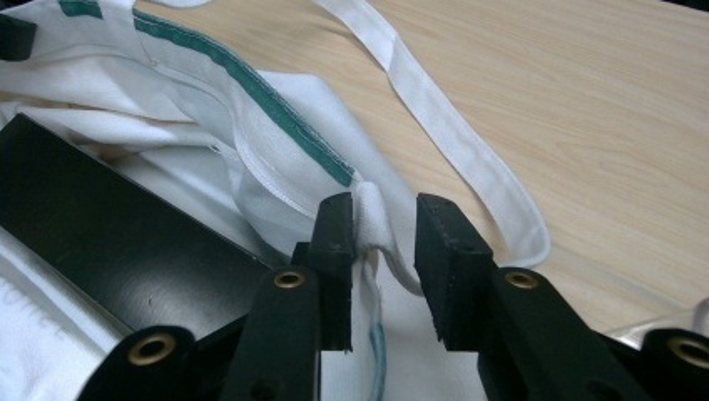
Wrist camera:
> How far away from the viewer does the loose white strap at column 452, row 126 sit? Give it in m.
0.232 m
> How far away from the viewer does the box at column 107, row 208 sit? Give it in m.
0.162 m
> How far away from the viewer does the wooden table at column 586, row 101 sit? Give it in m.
0.242 m
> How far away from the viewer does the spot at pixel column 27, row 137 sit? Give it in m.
0.188 m
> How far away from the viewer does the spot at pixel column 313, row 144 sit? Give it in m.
0.120 m
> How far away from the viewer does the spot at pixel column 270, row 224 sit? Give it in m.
0.175 m
